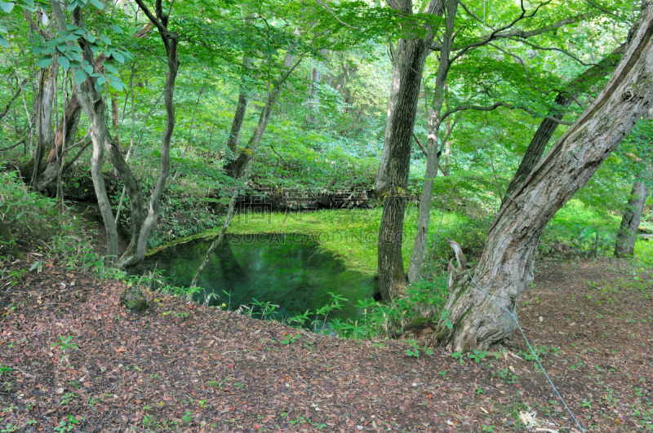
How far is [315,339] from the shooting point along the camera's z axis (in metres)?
3.44

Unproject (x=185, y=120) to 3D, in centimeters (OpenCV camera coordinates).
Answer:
(-326, -223, 828)

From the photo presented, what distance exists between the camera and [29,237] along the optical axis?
11.7 ft

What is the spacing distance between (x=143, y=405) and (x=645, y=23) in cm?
409

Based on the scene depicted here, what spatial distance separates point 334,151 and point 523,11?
27.0 feet

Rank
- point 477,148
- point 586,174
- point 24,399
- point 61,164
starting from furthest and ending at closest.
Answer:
point 477,148
point 61,164
point 586,174
point 24,399

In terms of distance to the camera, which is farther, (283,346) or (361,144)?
(361,144)

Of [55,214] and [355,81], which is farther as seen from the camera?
[355,81]

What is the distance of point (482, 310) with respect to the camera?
3.04 m

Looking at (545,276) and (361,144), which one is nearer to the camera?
(545,276)

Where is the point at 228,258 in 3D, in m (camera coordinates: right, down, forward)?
(-2.16, 0.93, 7.85)

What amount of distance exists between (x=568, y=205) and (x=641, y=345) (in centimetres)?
725

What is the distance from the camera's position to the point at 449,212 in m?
9.28

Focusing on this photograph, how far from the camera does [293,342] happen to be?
3.28 meters

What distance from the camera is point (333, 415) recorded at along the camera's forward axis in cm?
234

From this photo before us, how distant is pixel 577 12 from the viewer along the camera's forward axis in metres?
5.41

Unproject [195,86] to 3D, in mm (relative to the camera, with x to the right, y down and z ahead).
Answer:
(-2604, -2580, 7102)

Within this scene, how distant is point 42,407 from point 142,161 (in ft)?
22.7

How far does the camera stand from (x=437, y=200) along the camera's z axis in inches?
249

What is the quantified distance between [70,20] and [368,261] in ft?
21.0

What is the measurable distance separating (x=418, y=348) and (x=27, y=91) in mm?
8906

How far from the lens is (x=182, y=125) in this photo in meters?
8.27

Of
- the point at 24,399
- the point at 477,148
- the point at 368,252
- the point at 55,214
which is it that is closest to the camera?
the point at 24,399
